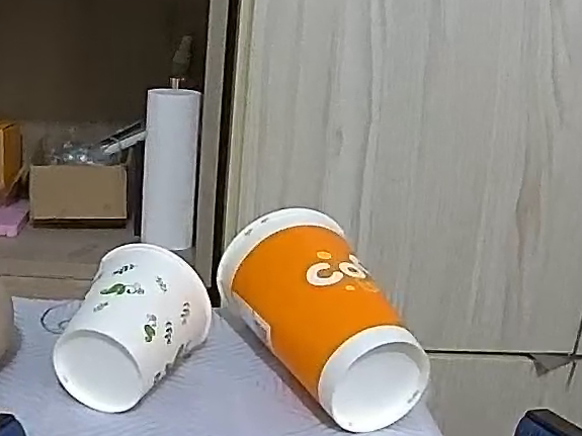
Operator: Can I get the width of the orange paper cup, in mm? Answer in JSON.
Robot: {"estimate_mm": 66}
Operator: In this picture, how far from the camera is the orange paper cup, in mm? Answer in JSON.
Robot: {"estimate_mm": 423}
